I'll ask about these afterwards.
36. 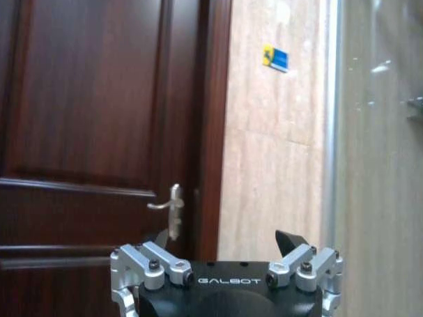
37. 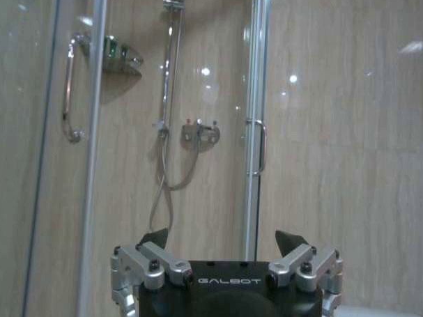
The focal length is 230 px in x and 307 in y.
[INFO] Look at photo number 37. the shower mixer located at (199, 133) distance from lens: 46.6 in
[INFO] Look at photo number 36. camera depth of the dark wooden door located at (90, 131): 27.8 in
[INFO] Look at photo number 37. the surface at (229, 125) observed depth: 48.3 in
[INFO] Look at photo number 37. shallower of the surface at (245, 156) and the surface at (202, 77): the surface at (245, 156)
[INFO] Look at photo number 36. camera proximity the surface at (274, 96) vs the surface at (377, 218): the surface at (274, 96)
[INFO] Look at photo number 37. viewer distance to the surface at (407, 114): 47.3 in
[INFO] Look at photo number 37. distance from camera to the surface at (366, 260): 45.2 in
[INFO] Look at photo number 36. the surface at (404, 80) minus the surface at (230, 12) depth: 17.2 in
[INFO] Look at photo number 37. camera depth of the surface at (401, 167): 46.5 in
